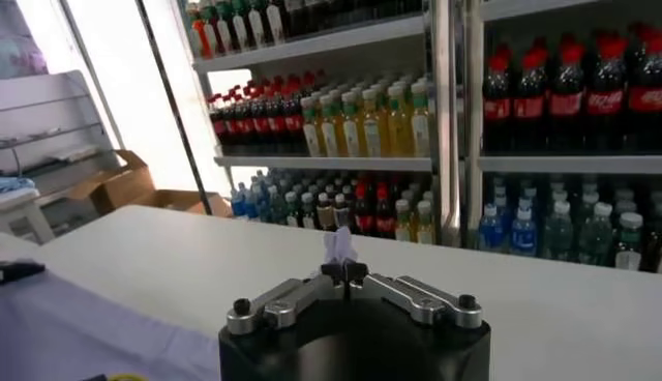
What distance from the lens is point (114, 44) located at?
2.380 meters

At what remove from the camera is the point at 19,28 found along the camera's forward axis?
2552 millimetres

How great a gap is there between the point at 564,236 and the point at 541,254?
0.086 metres

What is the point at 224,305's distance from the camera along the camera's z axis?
0.428 metres

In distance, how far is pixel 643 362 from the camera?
0.271m

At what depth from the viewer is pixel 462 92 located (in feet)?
2.580

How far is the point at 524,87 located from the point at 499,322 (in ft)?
2.142

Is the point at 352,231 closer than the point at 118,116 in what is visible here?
Yes

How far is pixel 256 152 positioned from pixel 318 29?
49.3 centimetres

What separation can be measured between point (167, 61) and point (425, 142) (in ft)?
6.469

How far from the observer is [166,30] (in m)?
2.102

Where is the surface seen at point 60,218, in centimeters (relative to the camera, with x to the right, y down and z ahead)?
(-217.6, 19.2, 269.7)

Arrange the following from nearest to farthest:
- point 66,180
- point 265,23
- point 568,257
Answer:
point 568,257 → point 265,23 → point 66,180

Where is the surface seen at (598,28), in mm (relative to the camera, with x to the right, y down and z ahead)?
(704, -443, 909)

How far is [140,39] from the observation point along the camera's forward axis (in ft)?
7.361

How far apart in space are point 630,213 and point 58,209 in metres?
3.445

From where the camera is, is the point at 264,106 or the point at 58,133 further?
the point at 58,133

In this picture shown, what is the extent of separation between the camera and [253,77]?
5.022ft

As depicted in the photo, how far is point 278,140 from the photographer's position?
47.56 inches

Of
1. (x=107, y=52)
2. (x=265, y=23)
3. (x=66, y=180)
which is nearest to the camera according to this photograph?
(x=265, y=23)

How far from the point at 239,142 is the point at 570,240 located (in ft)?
3.611

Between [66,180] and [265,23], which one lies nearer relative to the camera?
[265,23]

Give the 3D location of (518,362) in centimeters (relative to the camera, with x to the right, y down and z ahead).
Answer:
(15.7, 14.3, 29.0)
